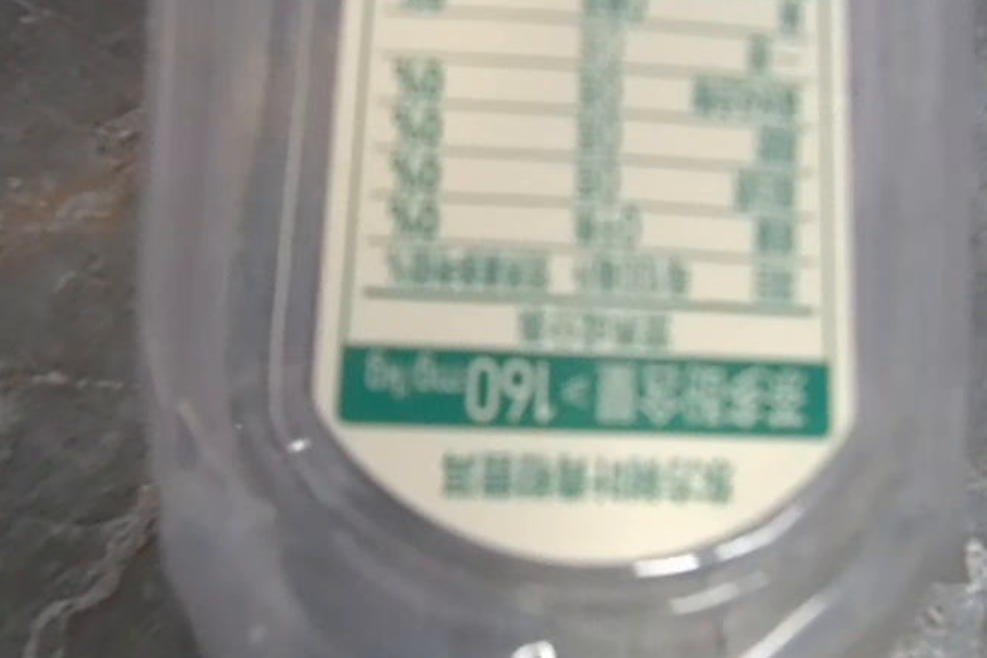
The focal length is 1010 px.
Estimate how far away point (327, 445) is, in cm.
5.9
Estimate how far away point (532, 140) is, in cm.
6.1
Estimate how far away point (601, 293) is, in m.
0.06
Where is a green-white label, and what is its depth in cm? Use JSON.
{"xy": [583, 294], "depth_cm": 6.0}
